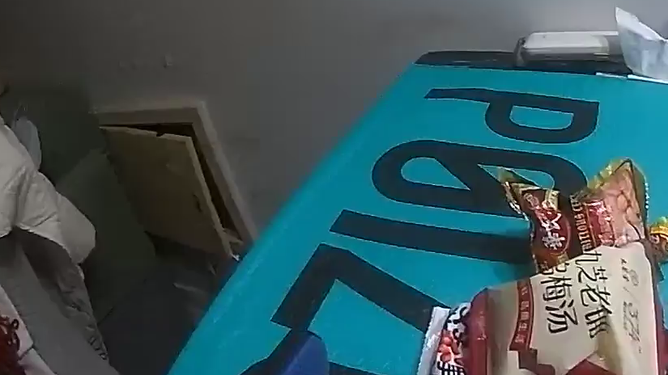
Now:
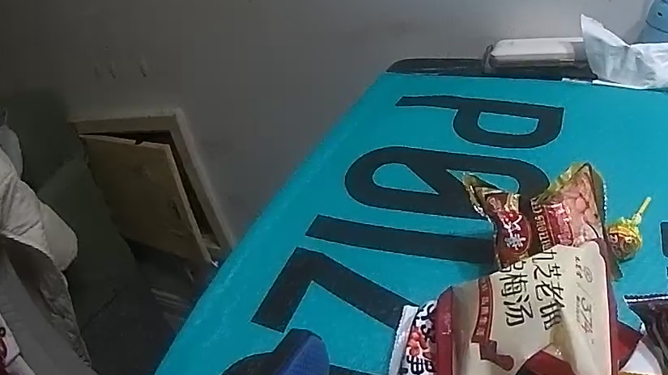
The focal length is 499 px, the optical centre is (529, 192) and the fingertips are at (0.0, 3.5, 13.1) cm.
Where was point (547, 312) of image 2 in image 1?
[593, 319]
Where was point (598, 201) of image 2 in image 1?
[640, 200]
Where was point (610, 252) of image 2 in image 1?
[652, 254]
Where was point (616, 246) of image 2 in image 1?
[658, 247]
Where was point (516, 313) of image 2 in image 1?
[560, 319]
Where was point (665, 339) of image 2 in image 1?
out of view
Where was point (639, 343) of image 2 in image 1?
out of view
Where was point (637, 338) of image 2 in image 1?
out of view
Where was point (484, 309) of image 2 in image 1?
[524, 314]
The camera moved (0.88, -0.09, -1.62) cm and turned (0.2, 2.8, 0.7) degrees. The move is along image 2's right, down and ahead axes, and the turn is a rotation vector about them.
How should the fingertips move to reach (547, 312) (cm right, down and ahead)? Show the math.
Same point in image 1: (593, 319)
Lens distortion: small
Corrected for the turn = (593, 319) rotated by (-0.2, -2.8, -0.7) degrees = (570, 320)
Shift in x = 570 - 547 = 23 px
Pixels from centre = 570 - 529 = 41 px
Depth = (focal length * move right - pixels from centre * move ahead) / shift = (499 * 0.88 - 41 * (-1.62)) / 23 = (439.12 - (-66.42)) / 23 = 505.54 / 23 = 22.0 cm
Right of the camera = (x - centre x) * depth / focal length = (547 - 529) * 22.0 / 499 = 0.8 cm
Down from the camera = (y - centre y) * depth / focal length = (312 - 192) * 22.0 / 499 = 5.3 cm
Offset = (right, down, depth) - fingertips = (0.8, 5.3, 22.0) - (0.0, 3.5, 13.1) = (0.8, 1.8, 8.9) cm
Between the fingers? no
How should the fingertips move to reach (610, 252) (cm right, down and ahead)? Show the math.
Same point in image 1: (652, 254)
Lens distortion: too large to triangulate
Depth by eye ~ 32.0 cm
Right of the camera = (x - centre x) * depth / focal length = (610 - 529) * 32.0 / 499 = 5.2 cm
Down from the camera = (y - centre y) * depth / focal length = (252 - 192) * 32.0 / 499 = 3.8 cm
Offset = (right, down, depth) - fingertips = (5.2, 3.8, 32.0) - (0.0, 3.5, 13.1) = (5.2, 0.3, 18.9) cm
Between the fingers? no
